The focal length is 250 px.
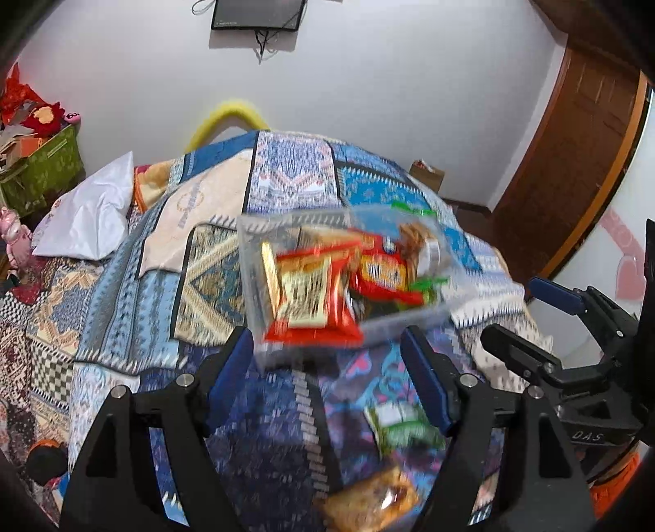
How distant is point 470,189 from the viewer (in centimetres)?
178.4

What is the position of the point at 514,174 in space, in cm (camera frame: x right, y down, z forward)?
(156.8, -75.6, 159.4)

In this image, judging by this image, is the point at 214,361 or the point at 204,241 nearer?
the point at 214,361

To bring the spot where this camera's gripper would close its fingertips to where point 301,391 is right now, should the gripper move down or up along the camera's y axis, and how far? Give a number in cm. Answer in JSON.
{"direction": "down", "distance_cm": 8.9}

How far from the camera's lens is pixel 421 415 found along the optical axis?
0.20 metres

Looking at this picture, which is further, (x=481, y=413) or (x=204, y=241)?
(x=204, y=241)

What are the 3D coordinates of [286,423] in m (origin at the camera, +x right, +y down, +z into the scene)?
(-0.038, 0.146, 0.195)

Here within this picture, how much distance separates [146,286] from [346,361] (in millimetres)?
266

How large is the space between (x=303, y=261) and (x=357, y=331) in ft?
0.27

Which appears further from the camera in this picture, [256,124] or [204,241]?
[256,124]

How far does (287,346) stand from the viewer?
0.20 meters

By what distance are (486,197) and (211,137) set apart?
2186 mm

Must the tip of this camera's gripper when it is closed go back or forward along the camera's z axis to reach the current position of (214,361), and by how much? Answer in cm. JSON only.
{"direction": "back", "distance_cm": 4.8}

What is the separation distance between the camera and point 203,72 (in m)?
0.82

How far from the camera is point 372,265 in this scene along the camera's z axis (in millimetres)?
273

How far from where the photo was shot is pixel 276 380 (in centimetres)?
23.0

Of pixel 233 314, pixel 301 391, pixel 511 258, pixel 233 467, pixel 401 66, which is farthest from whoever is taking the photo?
pixel 511 258

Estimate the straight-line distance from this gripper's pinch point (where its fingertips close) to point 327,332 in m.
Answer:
0.05

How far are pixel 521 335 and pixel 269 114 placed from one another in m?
1.33

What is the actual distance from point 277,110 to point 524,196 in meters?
1.92

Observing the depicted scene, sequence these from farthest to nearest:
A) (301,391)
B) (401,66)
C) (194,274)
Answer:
(401,66) > (194,274) > (301,391)

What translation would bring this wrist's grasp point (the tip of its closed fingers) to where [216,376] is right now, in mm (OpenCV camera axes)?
(-38, 4, -56)

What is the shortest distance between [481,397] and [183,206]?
44.8cm

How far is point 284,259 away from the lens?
23.9cm

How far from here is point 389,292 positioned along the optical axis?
9.96 inches

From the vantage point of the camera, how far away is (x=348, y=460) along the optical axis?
0.17 metres

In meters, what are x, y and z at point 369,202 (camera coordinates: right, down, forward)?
(0.079, -0.120, 0.473)
